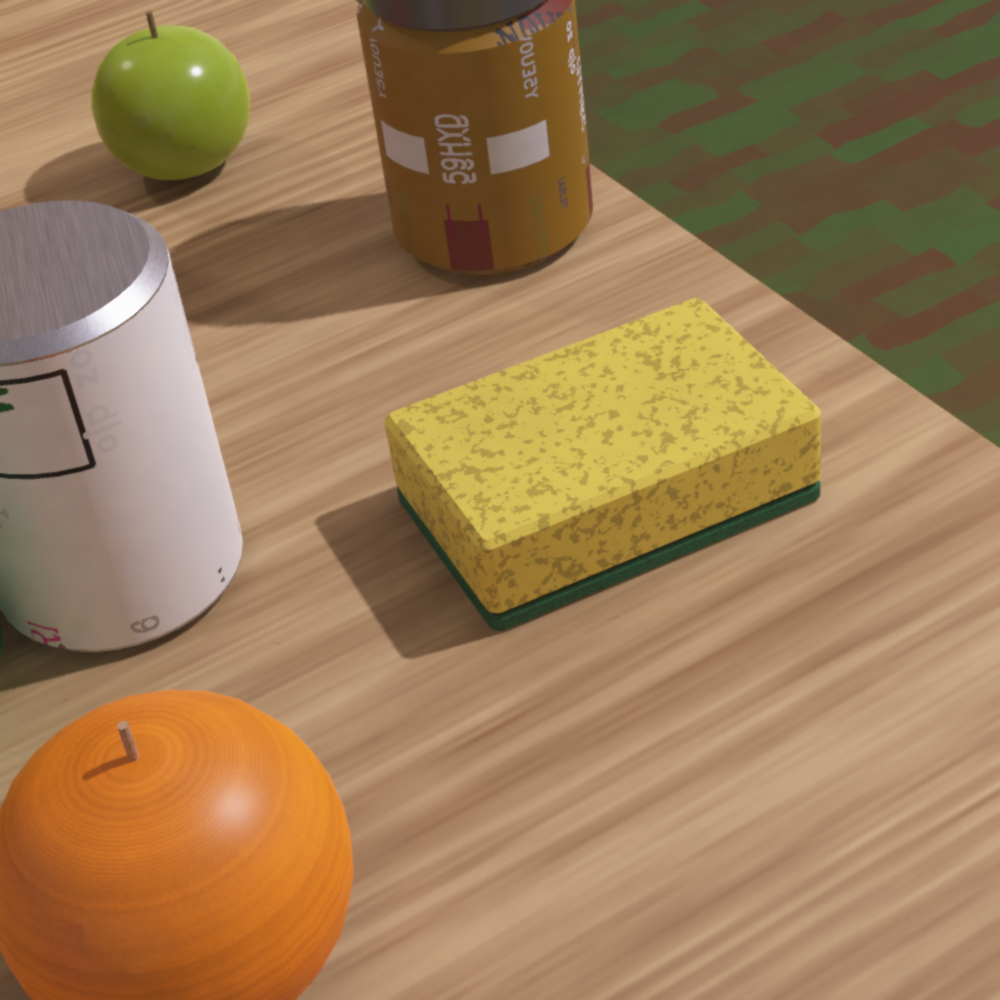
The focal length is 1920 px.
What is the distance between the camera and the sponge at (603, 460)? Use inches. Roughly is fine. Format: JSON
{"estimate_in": 21}
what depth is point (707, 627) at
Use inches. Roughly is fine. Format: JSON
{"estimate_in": 21}
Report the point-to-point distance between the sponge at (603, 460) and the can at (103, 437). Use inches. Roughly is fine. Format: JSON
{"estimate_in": 5}
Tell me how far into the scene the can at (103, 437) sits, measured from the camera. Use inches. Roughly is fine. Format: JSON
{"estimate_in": 20}
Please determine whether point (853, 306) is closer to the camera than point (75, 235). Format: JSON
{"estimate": false}
